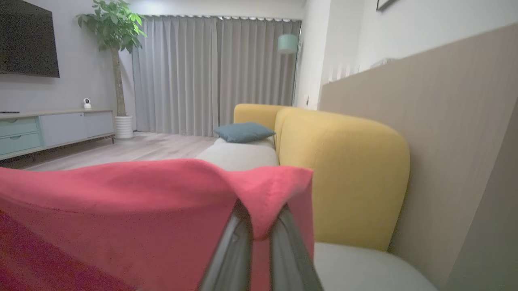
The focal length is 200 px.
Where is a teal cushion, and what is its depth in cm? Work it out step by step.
Pixel: (238, 132)
Opposite edges: (218, 134), (273, 130)
Apparent size = √((273 - 218)² + (134 - 130)²) = 55 px
Actual size ≈ 51.1 cm
Distance = focal length × actual size / apparent size = 200 × 51.1 / 55 = 185.8 cm
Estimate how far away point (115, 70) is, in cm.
297.9
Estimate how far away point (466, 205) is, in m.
0.402
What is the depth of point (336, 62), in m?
1.687
